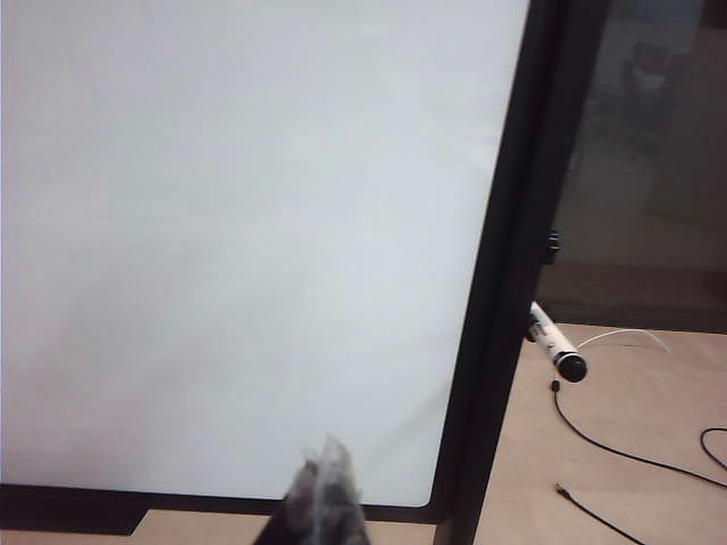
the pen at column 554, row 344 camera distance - 0.294 m
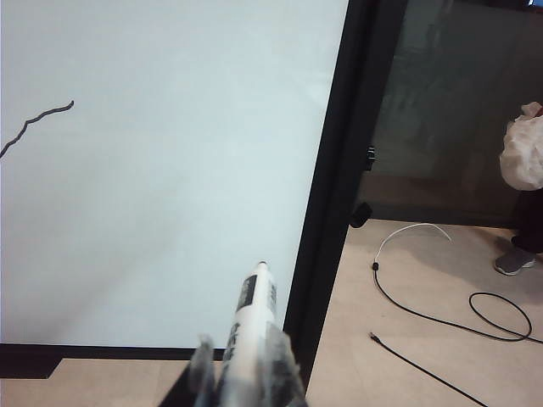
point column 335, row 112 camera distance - 0.295 m
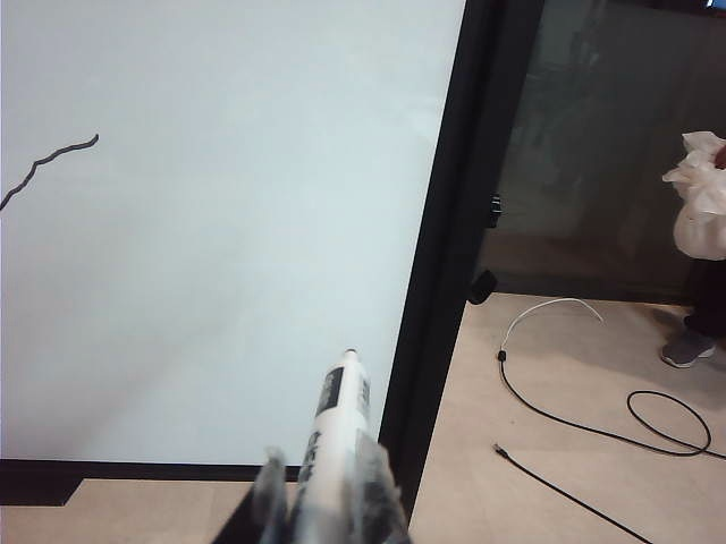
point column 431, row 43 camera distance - 0.272 m
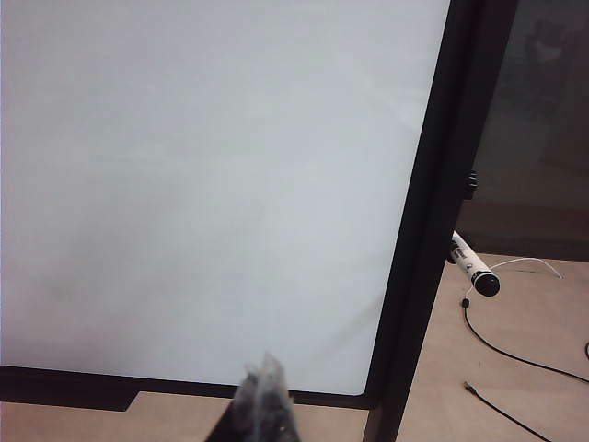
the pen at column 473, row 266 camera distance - 0.286 m
